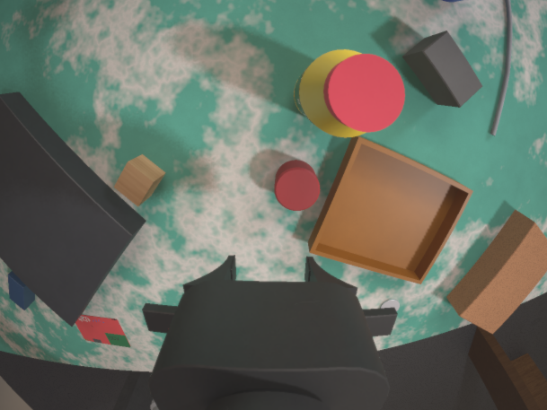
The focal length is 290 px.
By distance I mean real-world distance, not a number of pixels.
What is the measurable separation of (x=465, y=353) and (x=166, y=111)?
2.371 m

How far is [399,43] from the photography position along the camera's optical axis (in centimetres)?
19.8

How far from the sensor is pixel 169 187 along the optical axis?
0.817 ft

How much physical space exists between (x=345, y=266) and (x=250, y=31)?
0.742 ft

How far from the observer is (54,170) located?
21.0 cm

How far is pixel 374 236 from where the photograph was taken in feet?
0.844

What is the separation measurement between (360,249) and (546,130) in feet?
0.834

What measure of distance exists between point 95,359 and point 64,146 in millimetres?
334

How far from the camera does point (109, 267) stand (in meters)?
0.245

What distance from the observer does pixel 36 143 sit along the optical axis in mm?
201

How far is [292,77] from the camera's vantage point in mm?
213

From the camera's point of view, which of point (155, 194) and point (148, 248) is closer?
point (155, 194)

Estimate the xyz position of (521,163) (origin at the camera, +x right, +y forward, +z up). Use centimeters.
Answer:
(26.0, 22.6, 4.6)

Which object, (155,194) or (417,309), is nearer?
(155,194)

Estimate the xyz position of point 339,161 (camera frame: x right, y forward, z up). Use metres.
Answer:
(0.054, 0.236, 0.036)

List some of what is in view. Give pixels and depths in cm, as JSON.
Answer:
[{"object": "cylinder", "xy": [296, 186], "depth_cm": 21.5}, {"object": "block", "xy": [139, 179], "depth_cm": 21.8}, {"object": "tray", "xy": [387, 213], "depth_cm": 24.8}, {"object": "box", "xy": [47, 210], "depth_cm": 22.5}, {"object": "coin", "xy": [391, 303], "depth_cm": 28.8}, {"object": "bottle", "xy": [349, 93], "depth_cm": 9.9}]

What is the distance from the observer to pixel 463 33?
18.8 centimetres
